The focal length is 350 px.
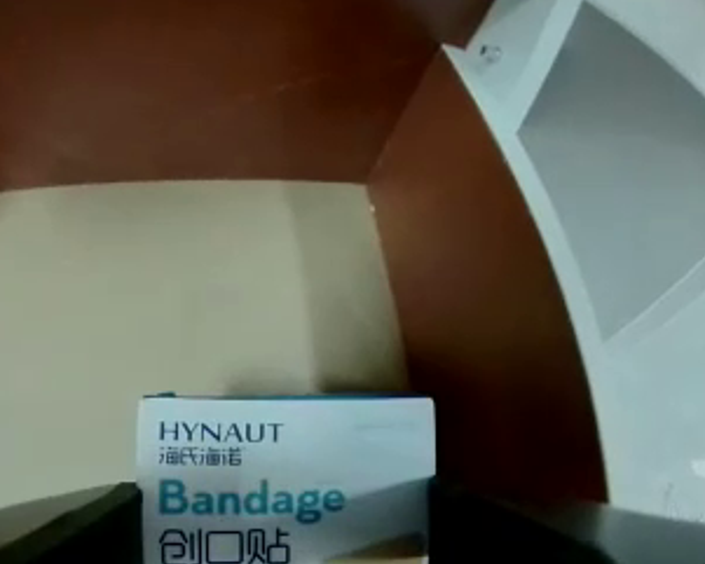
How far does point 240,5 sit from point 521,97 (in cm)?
11.5

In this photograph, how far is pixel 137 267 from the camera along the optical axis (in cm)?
16.1

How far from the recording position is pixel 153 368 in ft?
0.474

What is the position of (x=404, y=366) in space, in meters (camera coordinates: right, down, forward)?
(0.029, 0.045, 0.191)

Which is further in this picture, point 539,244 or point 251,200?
point 251,200

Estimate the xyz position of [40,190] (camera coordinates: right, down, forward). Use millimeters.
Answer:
(-176, -58, 154)

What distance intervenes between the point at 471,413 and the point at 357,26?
0.536 feet

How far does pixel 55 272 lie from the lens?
0.143 meters

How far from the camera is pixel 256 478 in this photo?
3.11 inches

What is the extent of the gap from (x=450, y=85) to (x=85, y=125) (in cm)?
16.9

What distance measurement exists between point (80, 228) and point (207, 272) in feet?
0.252

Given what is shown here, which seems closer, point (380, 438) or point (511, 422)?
point (380, 438)

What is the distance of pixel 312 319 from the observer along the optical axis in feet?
0.600

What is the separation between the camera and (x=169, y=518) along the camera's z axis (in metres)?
0.071

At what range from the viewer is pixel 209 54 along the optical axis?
122 millimetres

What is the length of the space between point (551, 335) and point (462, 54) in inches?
4.78

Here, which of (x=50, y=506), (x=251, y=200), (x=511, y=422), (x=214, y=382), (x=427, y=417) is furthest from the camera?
(x=251, y=200)

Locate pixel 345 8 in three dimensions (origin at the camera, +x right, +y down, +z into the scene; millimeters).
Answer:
(1, -101, 116)

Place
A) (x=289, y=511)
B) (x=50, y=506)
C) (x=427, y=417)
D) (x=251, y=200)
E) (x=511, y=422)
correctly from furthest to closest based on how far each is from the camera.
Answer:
(x=251, y=200) → (x=511, y=422) → (x=427, y=417) → (x=289, y=511) → (x=50, y=506)

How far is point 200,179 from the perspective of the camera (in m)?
0.191

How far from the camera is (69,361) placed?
13.1cm

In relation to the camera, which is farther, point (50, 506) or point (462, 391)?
point (462, 391)

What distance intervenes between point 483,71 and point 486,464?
6.49 inches
